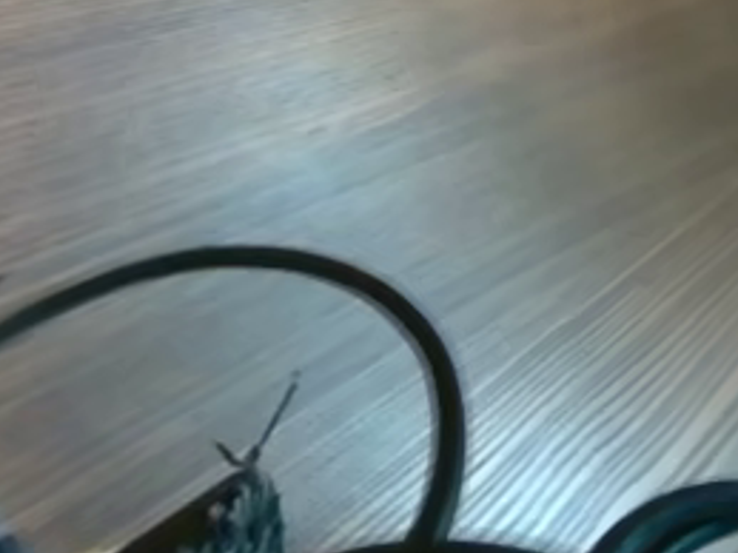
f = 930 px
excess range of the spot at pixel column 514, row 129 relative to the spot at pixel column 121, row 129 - 12.0cm.
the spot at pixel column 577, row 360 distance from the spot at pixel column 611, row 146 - 11.4cm.
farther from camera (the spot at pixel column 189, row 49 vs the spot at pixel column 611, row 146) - The spot at pixel column 611, row 146.
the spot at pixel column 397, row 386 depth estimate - 36.6cm.
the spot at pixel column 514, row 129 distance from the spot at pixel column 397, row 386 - 13.1cm.
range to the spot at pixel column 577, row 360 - 44.4cm.
